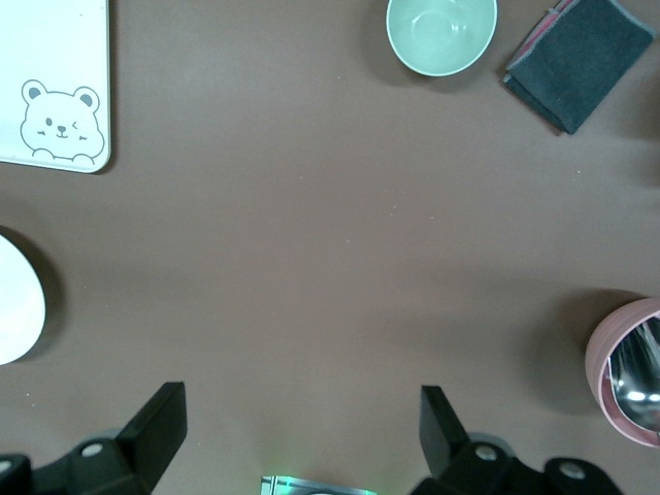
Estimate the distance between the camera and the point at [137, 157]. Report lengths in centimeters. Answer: ~54.1 centimetres.
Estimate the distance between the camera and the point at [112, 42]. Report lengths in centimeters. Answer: ~50.8 centimetres.
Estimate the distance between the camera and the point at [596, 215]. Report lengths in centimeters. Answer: ~52.8 centimetres.
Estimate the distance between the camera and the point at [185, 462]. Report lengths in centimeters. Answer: ~65.5 centimetres.
